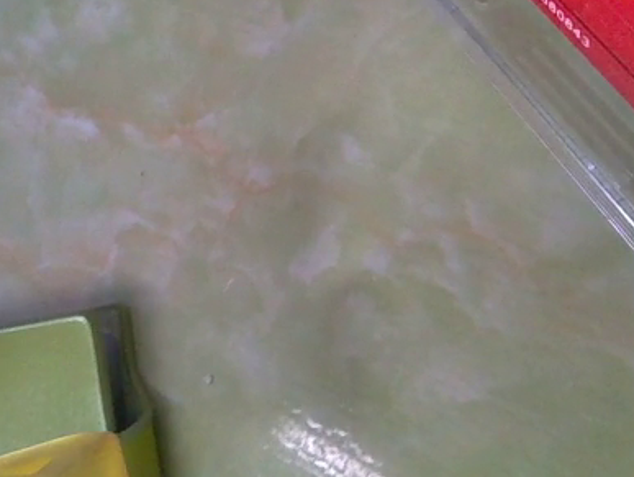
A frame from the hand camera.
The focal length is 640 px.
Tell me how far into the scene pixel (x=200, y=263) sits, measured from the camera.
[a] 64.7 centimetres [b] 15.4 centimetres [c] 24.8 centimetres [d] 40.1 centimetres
[b]
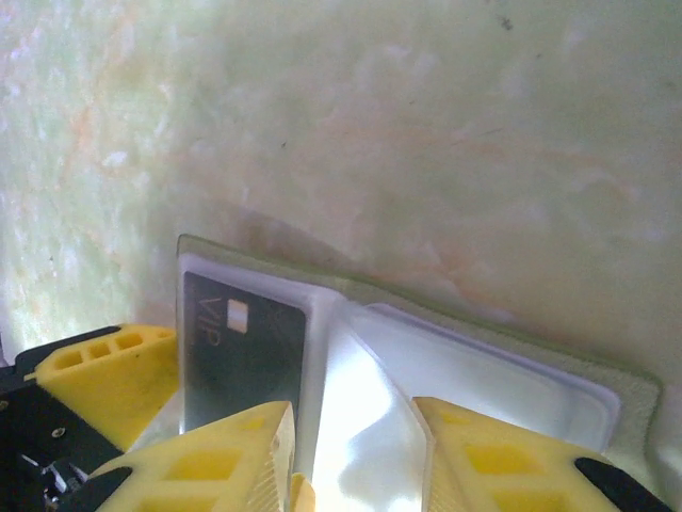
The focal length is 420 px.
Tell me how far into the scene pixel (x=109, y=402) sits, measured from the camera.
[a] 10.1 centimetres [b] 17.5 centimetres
[b]
